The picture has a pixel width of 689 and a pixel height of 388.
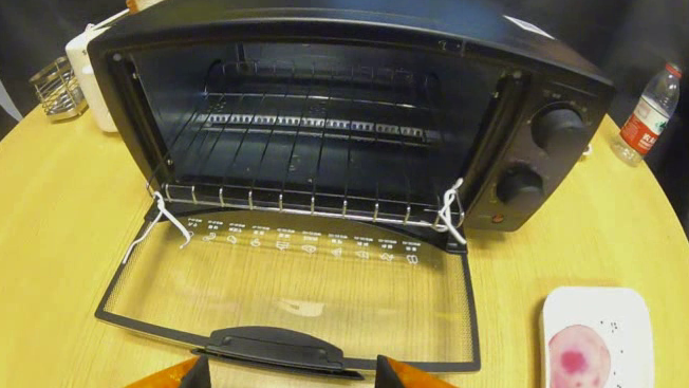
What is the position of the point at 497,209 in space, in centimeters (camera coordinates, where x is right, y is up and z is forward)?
(12.8, -1.2, 26.4)

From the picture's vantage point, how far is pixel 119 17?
0.296 m

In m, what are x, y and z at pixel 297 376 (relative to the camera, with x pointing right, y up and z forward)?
(-0.029, -0.142, 0.199)

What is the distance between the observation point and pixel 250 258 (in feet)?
0.897

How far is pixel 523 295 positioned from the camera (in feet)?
0.846

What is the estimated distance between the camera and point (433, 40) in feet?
0.520

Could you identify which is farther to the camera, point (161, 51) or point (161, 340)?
point (161, 340)

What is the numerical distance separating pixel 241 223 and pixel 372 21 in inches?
8.86

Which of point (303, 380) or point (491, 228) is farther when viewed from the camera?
point (491, 228)

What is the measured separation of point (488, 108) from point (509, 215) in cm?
11.6

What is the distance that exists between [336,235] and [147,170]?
17.5cm

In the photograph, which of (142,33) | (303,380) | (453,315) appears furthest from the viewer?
(453,315)

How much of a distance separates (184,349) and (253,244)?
0.118 m

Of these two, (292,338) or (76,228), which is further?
(76,228)

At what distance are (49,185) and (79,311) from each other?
0.265 meters

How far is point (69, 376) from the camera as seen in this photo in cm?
16.5

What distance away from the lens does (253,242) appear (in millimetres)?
286

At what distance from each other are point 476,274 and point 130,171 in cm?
40.2

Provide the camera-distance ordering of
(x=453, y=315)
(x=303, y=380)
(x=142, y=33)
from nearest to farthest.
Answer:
(x=142, y=33) → (x=303, y=380) → (x=453, y=315)

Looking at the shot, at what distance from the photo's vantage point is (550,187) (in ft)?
0.771

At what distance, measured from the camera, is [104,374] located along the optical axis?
0.175 m

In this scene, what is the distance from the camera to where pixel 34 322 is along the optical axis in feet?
0.642

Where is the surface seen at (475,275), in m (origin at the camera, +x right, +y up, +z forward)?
(0.116, -0.078, 0.274)
